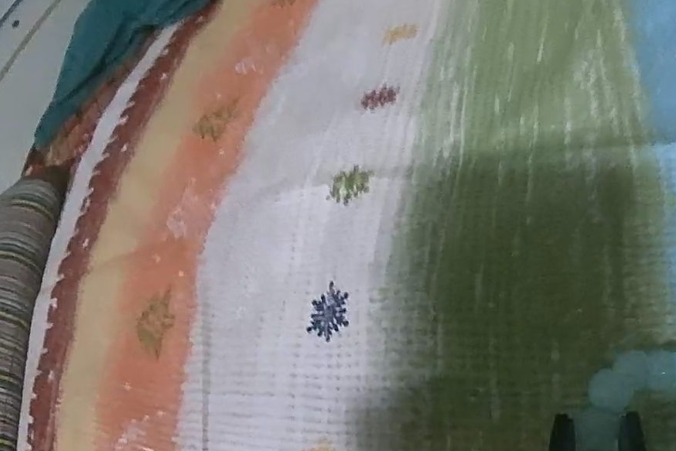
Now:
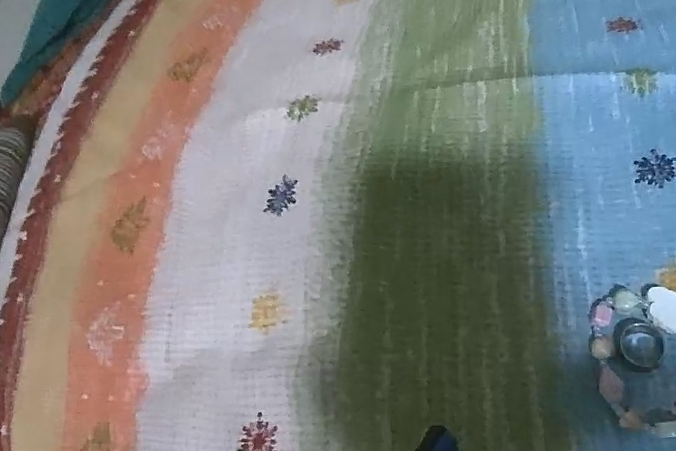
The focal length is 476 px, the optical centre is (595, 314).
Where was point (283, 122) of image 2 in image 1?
[325, 205]
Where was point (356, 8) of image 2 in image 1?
[413, 44]
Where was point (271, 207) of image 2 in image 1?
[316, 326]
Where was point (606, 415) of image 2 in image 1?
out of view
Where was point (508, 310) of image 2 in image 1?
out of view
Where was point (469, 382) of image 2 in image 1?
out of view
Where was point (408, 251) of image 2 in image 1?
[506, 407]
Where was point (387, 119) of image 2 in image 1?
[463, 204]
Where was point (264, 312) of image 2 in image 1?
out of view
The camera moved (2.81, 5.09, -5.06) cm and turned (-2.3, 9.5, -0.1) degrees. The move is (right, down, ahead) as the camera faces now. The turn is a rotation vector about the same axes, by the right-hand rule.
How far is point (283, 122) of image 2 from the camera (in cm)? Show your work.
Same point in image 1: (325, 205)
Lens distortion: too large to triangulate
Estimated depth: about 20.7 cm
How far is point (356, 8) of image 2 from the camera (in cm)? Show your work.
Same point in image 1: (413, 44)
Lens distortion: too large to triangulate
Estimated depth: about 24.3 cm
